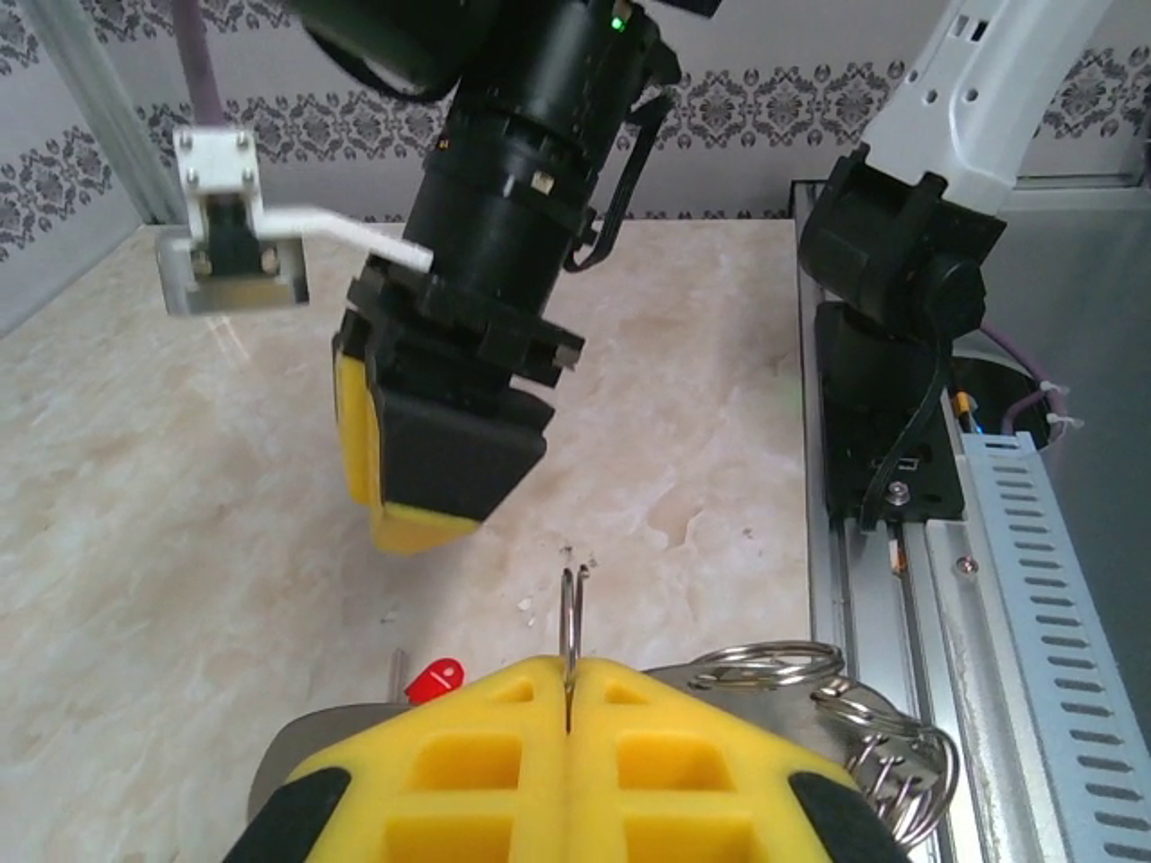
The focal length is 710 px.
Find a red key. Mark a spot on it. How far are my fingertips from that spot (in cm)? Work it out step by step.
Where the fingertips would meet: at (569, 695), depth ≈ 9.4 cm
Red key: at (441, 675), depth ≈ 34.6 cm
Ahead = object depth − fingertip depth = 34.6 − 9.4 = 25.2 cm
Right of the fingertips ≈ -6.1 cm
Down from the fingertips ≈ 8.2 cm
Total distance = √(ahead² + right² + down²) = √(25.2² + (-6.1)² + 8.2²) = 27.2 cm
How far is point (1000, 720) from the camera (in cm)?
30.1
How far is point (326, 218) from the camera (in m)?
0.21
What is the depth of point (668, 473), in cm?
42.7
